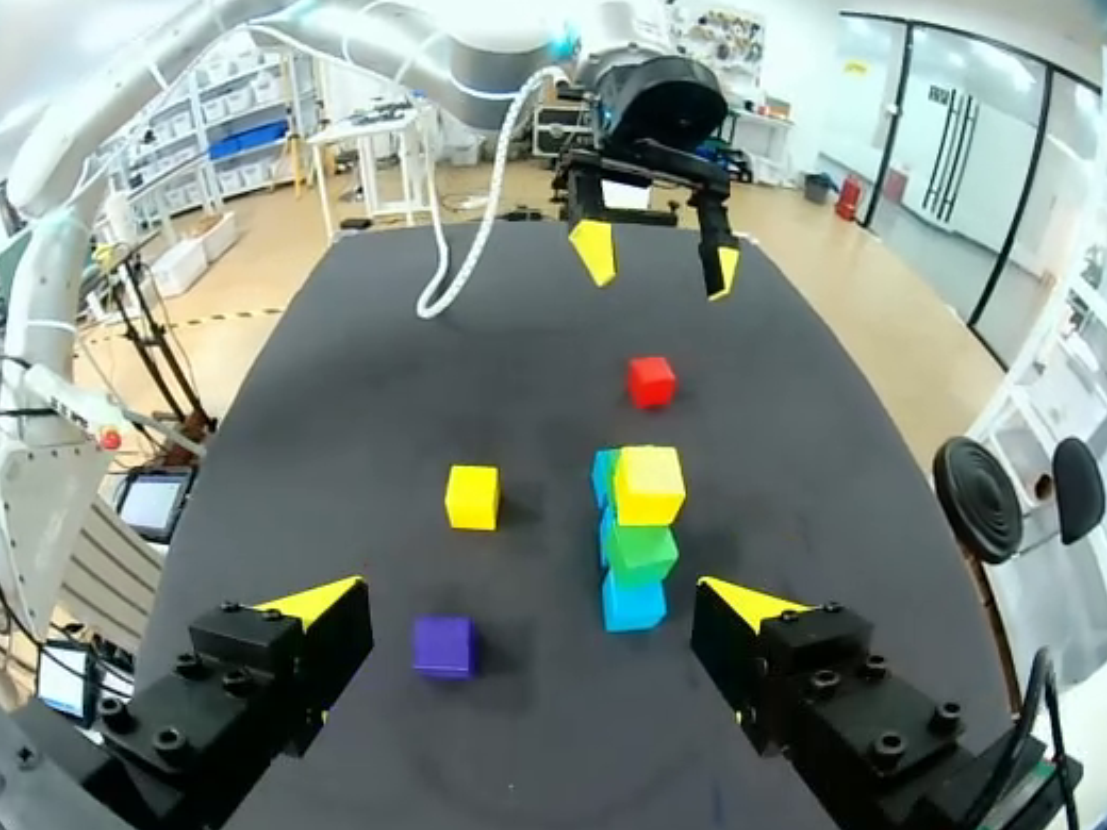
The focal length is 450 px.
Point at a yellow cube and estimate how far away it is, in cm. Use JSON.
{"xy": [475, 486], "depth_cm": 28.0}
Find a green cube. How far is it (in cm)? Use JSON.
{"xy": [641, 554], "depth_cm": 22.0}
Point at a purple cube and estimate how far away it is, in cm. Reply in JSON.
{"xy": [441, 645], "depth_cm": 21.0}
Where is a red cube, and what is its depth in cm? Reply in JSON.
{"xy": [650, 373], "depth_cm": 36.4}
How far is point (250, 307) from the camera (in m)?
1.874
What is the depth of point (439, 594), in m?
0.260
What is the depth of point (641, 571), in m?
0.221
